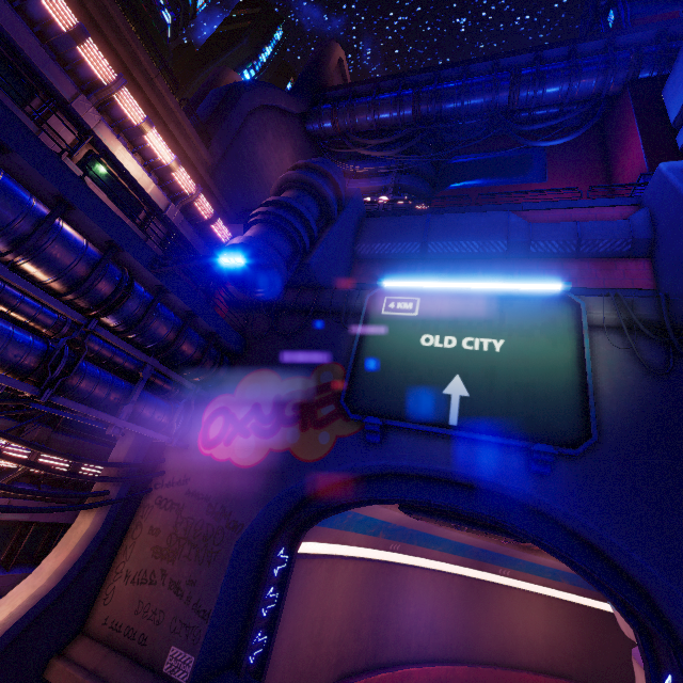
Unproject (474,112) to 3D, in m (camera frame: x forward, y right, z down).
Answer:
(30.44, 11.84, -20.40)

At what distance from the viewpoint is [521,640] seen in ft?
108

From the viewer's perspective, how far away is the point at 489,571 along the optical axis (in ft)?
109

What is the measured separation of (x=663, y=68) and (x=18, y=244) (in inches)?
1541

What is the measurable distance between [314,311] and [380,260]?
555 centimetres

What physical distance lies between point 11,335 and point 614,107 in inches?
1614

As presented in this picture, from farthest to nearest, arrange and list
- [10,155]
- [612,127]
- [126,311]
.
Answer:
[612,127] → [126,311] → [10,155]

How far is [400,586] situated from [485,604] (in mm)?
12165

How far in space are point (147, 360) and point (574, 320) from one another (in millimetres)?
14560

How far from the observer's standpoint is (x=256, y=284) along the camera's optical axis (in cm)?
1369

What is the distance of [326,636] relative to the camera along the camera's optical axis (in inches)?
775

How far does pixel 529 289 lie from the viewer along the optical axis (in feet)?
40.4

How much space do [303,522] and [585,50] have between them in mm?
39467

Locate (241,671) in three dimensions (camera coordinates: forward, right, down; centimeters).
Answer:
(1189, -347, 1150)

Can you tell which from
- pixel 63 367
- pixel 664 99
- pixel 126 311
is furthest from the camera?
pixel 664 99

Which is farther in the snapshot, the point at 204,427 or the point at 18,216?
the point at 204,427

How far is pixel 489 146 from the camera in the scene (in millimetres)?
33625

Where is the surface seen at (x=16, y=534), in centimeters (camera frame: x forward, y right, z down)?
(1263, -1202, 713)

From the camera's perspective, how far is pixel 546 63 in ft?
93.3

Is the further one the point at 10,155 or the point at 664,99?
the point at 664,99

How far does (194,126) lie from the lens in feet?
74.5

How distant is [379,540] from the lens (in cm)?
2430
